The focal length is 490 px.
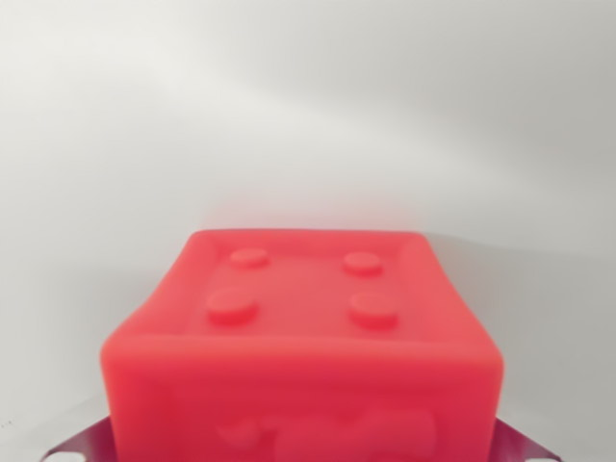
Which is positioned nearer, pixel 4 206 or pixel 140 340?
pixel 140 340

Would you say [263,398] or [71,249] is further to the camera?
[71,249]

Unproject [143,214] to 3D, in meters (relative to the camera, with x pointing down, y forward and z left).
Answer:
(-0.004, 0.112, 0.039)

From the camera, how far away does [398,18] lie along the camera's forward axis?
100mm

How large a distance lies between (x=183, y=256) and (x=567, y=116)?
0.086 metres

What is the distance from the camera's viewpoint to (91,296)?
11.8 centimetres

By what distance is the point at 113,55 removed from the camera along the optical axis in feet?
0.337

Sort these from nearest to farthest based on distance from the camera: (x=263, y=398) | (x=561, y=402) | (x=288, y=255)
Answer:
(x=263, y=398) → (x=288, y=255) → (x=561, y=402)

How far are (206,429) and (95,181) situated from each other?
0.216 ft

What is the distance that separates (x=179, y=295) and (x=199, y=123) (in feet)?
0.141

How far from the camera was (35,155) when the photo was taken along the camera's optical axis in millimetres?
108

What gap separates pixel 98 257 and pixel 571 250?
11.1 cm

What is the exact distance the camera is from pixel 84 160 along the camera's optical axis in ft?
0.357

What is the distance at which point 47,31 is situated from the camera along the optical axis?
0.332ft

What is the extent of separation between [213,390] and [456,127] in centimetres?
7.4

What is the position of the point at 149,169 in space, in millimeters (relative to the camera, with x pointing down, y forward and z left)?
(-14, 109, 37)

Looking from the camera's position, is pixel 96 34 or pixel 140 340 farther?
pixel 96 34

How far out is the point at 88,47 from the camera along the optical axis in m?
0.102

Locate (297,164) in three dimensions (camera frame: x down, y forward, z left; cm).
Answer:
(-1.5, 10.9, 0.4)

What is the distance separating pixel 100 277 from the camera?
117 mm

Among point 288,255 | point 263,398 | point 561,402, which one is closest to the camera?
point 263,398

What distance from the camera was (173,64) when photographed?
103mm

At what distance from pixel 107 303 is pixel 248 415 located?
0.214 feet
